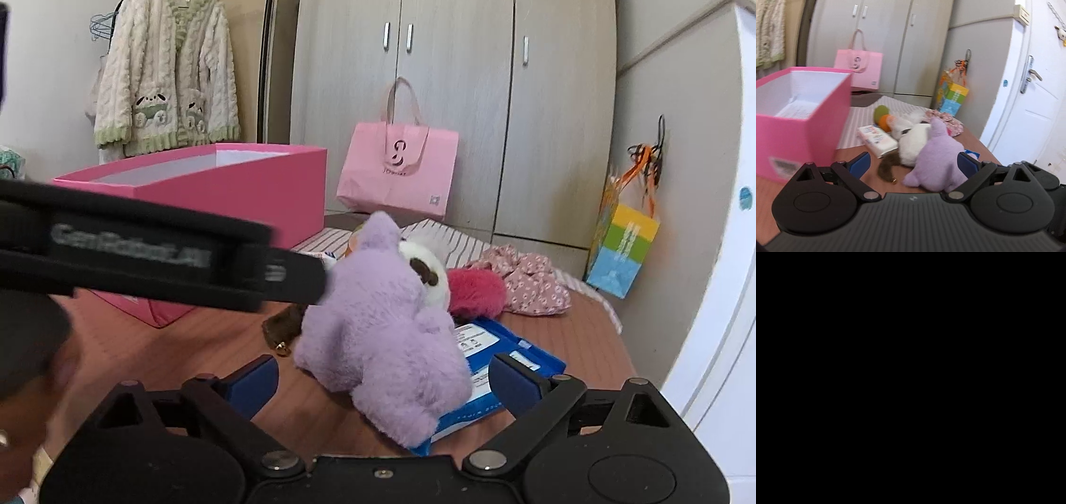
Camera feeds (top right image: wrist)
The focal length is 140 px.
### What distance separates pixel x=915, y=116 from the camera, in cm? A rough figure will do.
30

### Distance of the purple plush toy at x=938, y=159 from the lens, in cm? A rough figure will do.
17

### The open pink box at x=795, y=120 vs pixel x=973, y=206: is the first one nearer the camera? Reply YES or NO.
NO.

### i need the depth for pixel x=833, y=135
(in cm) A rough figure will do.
20

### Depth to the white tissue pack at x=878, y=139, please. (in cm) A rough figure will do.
25

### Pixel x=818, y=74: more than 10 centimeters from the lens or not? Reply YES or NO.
YES.

